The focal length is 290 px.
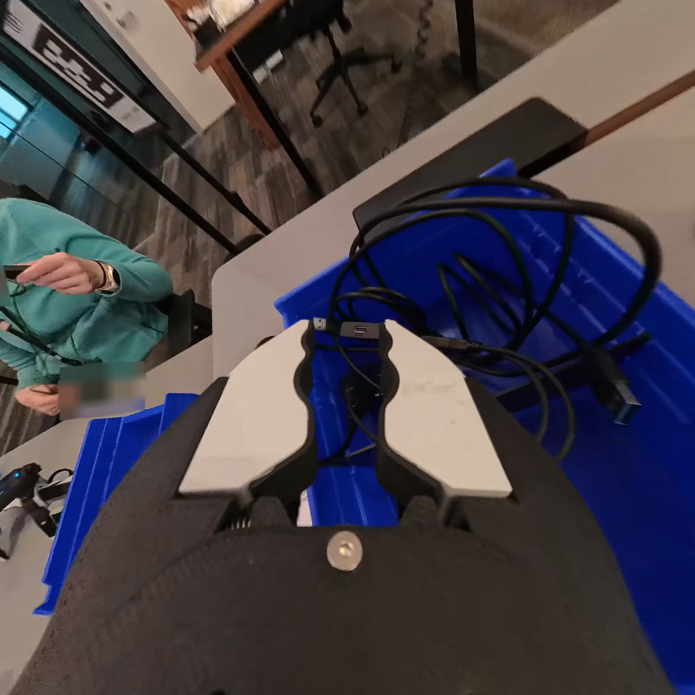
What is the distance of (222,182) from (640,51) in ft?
9.19

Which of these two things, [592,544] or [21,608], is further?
[21,608]

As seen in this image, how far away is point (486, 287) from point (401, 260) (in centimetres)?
7.7

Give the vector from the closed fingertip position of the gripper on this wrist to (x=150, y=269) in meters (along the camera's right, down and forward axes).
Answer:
(-0.542, -0.204, 0.661)

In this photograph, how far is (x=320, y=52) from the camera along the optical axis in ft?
8.63

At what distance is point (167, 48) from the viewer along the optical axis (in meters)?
2.65

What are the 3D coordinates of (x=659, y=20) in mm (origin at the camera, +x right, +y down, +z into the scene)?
(334, -350, 312)

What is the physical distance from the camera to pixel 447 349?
19.9 centimetres

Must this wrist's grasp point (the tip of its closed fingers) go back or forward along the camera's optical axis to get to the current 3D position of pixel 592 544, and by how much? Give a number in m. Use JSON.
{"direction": "back", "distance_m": 0.089}

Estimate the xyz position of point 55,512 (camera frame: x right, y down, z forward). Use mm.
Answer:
(-558, 314, 557)

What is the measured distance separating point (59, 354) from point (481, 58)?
7.815 ft

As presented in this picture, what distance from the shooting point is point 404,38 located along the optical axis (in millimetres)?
2087

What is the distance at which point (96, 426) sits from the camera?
55.0 cm

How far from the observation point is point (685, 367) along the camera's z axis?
14.1cm

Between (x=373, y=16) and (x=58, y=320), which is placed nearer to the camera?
(x=58, y=320)

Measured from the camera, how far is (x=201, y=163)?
2885 millimetres

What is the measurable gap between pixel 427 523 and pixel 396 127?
213.8cm

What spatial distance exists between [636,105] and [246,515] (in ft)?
1.54

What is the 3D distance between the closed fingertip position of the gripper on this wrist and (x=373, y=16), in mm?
3604

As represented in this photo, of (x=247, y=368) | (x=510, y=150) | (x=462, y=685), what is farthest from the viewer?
(x=510, y=150)

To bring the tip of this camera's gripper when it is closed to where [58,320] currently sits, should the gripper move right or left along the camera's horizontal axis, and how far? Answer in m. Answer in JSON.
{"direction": "left", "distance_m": 0.733}

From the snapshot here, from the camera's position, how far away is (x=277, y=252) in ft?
1.51

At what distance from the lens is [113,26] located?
2.47 metres

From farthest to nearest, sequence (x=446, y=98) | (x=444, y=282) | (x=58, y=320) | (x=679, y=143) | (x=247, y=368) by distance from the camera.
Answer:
(x=446, y=98) > (x=58, y=320) > (x=679, y=143) > (x=444, y=282) > (x=247, y=368)

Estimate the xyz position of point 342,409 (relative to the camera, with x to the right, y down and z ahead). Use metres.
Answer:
(-0.004, 0.055, 0.258)

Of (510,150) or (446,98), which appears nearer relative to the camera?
(510,150)

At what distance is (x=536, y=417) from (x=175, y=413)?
49.5 cm
